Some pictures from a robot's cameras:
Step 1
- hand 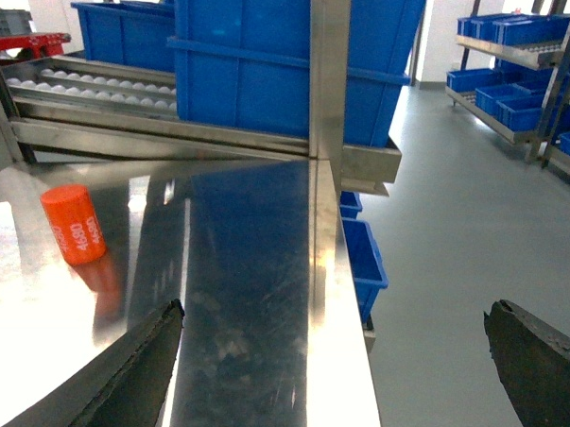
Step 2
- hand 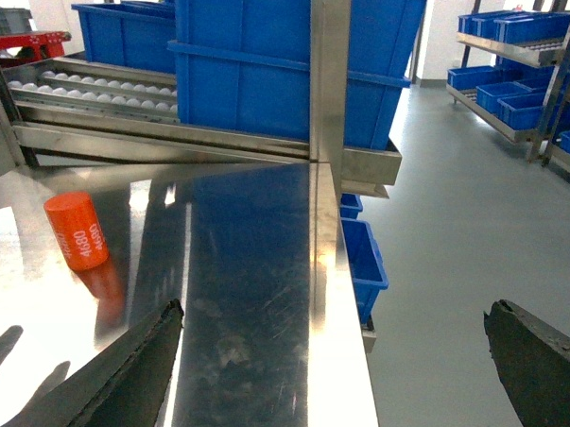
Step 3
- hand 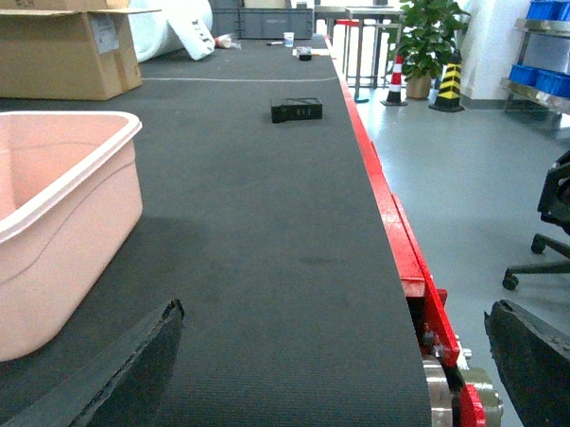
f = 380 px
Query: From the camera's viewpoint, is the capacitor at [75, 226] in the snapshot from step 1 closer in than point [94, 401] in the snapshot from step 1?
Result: No.
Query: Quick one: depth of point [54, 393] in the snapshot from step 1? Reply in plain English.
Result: Around 0.069 m.
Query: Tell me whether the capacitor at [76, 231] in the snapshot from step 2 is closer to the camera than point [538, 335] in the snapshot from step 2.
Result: No.
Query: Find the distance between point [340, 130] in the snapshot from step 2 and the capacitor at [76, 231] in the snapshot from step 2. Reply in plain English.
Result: Estimated: 0.470 m.
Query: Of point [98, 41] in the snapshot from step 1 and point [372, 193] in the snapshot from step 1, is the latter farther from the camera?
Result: No.
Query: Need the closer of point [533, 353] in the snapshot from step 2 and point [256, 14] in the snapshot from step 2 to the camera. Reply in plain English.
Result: It looks like point [533, 353] in the snapshot from step 2 is nearer.
